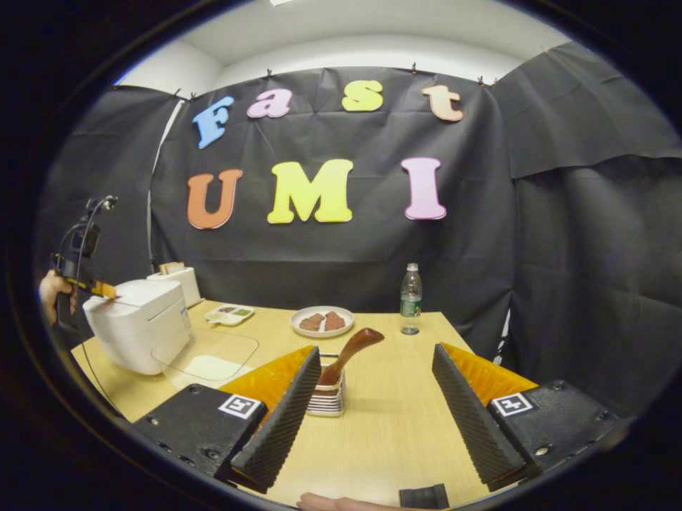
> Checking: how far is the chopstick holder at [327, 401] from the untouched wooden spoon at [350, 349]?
Approximately 107 mm
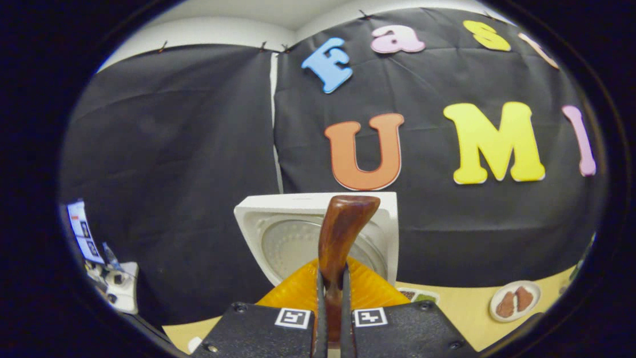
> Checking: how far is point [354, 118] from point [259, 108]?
Approximately 463 mm
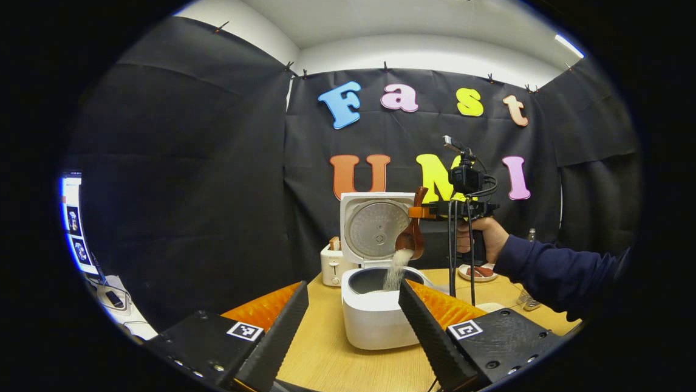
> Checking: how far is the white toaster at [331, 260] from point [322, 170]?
Approximately 538 mm
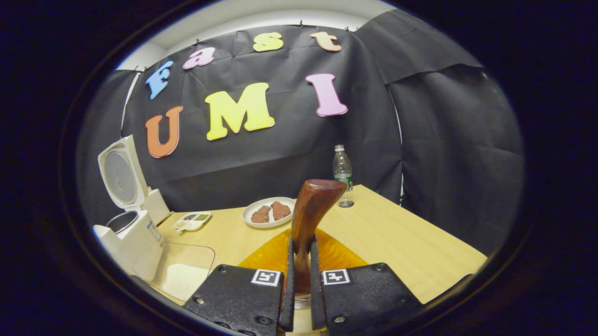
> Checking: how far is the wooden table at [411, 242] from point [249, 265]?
Approximately 344 mm
